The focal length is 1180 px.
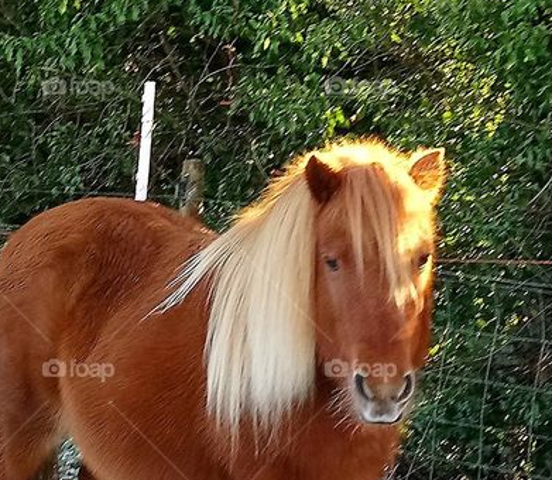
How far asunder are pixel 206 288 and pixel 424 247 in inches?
33.2

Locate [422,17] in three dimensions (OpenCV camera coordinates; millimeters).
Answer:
(659, -995, 5292)

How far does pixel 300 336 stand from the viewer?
3396 mm

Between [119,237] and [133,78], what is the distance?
271 cm

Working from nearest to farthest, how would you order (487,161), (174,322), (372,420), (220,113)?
(372,420)
(174,322)
(487,161)
(220,113)

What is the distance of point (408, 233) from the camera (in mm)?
3270

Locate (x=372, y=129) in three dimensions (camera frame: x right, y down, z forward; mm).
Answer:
(489, -562, 6003)

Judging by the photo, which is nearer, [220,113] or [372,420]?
[372,420]

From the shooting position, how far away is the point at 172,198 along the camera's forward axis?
6.89 meters

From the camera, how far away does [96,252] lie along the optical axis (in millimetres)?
4321

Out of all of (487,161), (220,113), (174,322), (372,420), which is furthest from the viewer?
(220,113)

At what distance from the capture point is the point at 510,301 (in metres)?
5.69

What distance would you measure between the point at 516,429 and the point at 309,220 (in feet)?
9.24

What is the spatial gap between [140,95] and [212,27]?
2.24ft

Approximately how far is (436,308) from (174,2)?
86.4 inches

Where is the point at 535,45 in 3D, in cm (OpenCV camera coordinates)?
(106, -79, 478)

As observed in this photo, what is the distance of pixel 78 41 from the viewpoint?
253 inches

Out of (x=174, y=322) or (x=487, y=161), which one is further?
(x=487, y=161)

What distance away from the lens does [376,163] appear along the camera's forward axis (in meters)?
3.39

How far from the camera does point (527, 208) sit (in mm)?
5529

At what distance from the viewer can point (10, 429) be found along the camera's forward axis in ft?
14.4

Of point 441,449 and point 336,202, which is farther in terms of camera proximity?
point 441,449

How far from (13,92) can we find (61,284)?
3288 millimetres
